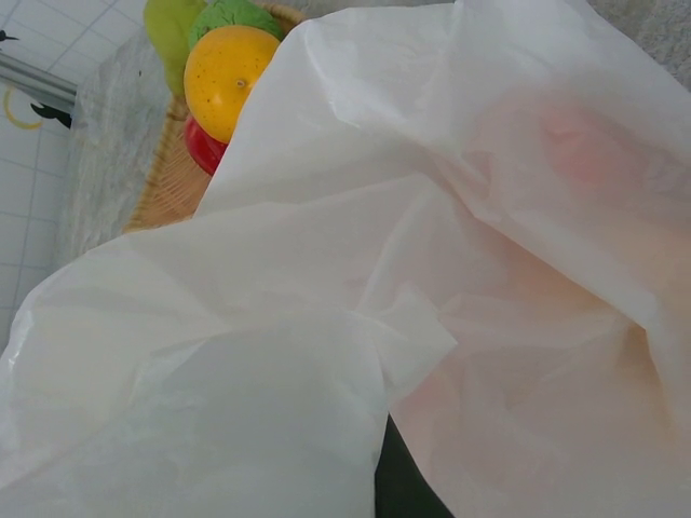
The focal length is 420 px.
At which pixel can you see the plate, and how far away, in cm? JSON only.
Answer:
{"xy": [162, 200], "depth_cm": 37.7}

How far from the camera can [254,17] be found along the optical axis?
30.8 centimetres

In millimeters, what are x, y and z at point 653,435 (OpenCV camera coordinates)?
(122, 70, 167)

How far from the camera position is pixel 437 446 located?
0.667 ft

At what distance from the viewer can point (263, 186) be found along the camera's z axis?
207mm

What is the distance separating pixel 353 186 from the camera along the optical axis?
20.8 cm

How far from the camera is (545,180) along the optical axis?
19.5 cm

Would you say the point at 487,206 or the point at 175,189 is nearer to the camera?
the point at 487,206

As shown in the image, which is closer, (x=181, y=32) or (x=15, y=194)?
(x=181, y=32)

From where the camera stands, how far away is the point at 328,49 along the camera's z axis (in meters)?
0.18

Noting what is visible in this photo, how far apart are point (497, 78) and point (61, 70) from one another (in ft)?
2.66

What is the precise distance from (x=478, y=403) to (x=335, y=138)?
5.64 inches

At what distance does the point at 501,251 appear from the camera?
20.7 cm

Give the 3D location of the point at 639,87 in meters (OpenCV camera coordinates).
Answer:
(0.121, -0.072, 0.174)

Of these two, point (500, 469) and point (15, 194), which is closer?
point (500, 469)

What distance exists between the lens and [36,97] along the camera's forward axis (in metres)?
0.73

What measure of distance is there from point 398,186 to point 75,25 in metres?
0.67

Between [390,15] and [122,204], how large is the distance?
469mm
